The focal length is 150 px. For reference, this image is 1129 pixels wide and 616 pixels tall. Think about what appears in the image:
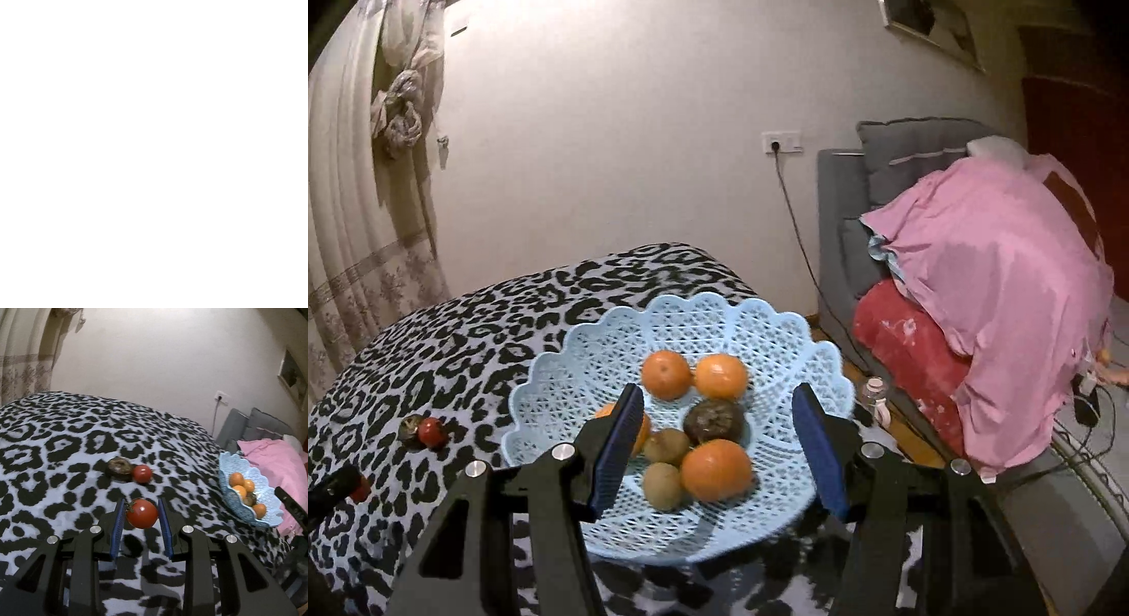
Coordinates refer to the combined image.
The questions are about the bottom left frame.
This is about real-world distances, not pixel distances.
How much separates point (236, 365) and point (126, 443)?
4.743 feet

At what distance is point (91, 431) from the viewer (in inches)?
10.83

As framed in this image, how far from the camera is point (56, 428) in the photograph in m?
0.24

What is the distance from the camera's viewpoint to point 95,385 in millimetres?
984

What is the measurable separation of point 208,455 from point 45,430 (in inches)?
16.07

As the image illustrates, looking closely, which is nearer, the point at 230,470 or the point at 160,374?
the point at 230,470

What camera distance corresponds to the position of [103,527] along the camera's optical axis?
0.08 metres

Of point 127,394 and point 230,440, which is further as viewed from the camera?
point 230,440

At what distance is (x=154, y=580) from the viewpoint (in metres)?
0.12

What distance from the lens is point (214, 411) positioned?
128.8 cm

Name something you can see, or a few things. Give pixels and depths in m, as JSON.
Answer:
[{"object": "basket", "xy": [233, 509], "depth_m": 0.231}, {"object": "tomato", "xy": [142, 513], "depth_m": 0.102}]

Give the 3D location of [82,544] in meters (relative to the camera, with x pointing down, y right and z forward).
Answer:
(0.041, -0.034, 0.056)

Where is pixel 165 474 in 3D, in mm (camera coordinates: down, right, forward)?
(22, 21, 264)

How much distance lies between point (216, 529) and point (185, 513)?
0.198 feet

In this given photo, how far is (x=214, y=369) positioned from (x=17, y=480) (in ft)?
4.77

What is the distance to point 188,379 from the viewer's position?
1.08 metres

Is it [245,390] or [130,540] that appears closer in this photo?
[130,540]

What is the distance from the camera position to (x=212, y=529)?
199 millimetres
